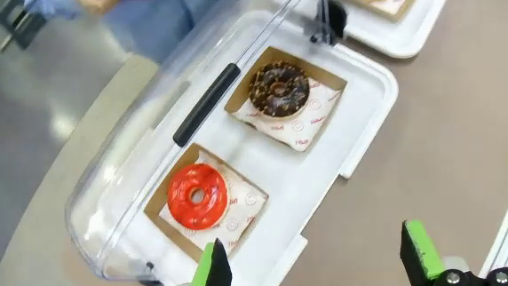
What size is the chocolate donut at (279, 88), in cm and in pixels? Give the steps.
Real span ≈ 9.0 cm
Edge pixels: (253, 76), (305, 102)
Apparent span = sqrt((305 - 253)^2 + (102 - 76)^2) = 58 px
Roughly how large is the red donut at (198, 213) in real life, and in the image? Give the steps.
Real span ≈ 9.3 cm
Edge pixels: (198, 163), (198, 229)
Apparent span = 229 - 163 = 66 px
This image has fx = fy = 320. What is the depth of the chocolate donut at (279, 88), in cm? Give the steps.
Depth = focal length * real span / apparent span = 320 * 9.0 / 58 = 49.7 cm
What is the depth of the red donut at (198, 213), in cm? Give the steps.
Depth = focal length * real span / apparent span = 320 * 9.3 / 66 = 45.1 cm
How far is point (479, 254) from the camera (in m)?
0.40
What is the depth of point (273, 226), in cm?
43.9
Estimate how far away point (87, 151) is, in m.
1.50
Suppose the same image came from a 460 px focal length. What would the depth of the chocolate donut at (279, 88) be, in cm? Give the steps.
Depth = focal length * real span / apparent span = 460 * 9.0 / 58 = 71.4 cm
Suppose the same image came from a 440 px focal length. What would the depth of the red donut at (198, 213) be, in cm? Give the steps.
Depth = focal length * real span / apparent span = 440 * 9.3 / 66 = 62.0 cm
